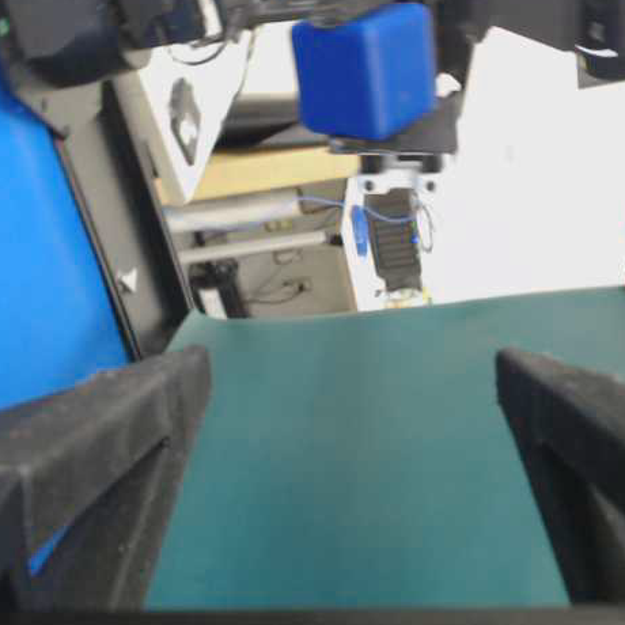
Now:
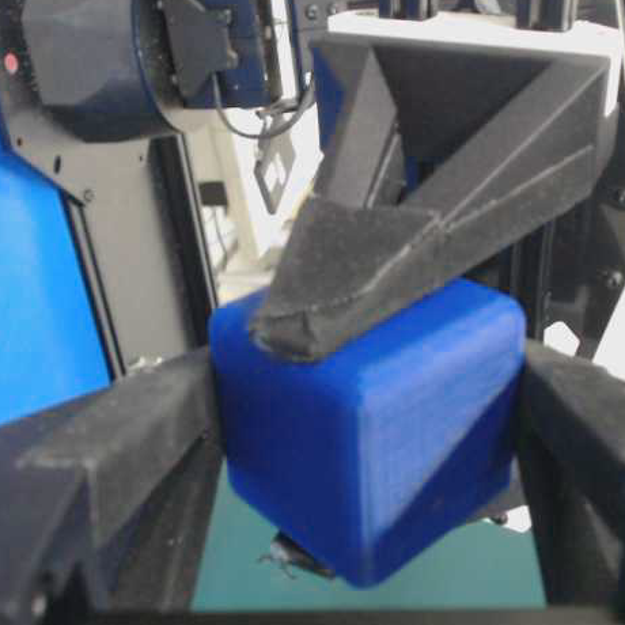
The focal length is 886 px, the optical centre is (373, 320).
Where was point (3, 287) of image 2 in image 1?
[21, 203]
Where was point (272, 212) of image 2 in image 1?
[191, 163]
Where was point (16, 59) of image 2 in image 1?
[6, 22]
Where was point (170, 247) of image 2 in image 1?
[125, 182]
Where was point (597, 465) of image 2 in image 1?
on the gripper
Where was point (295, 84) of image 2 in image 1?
[218, 22]
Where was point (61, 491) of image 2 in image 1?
on the gripper
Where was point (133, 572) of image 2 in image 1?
on the gripper
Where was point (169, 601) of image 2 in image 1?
on the gripper
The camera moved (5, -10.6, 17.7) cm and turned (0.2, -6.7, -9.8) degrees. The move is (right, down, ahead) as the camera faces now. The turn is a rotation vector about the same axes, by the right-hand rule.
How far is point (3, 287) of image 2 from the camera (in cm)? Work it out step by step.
Match in image 1: (21, 203)
Lens distortion: small
Without the rotation = (21, 203) rotated by (-0.2, 6.7, 9.8) degrees = (159, 163)
Parallax in x = 159 - 3 = 156 px
Pixels from centre = 159 - 373 = -214 px
Depth = (focal length * move right - pixels from centre * move ahead) / parallax = (886 * 5 - (-214) * 17.7) / 156 = (4430 - (-3787.8)) / 156 = 8217.8 / 156 = 52.7 cm
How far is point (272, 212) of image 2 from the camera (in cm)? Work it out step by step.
Match in image 1: (191, 163)
Lens distortion: small
Without the rotation = (191, 163) rotated by (-0.2, 6.7, 9.8) degrees = (325, 149)
Parallax in y = 149 - 212 = -63 px
Pixels from centre = 149 - 320 = -171 px
Depth = (focal length * move down - pixels from centre * move ahead) / parallax = (886 * (-10.6) - (-171) * 17.7) / (-63) = (-9391.6 - (-3026.7)) / (-63) = -6364.9 / (-63) = 101.0 cm
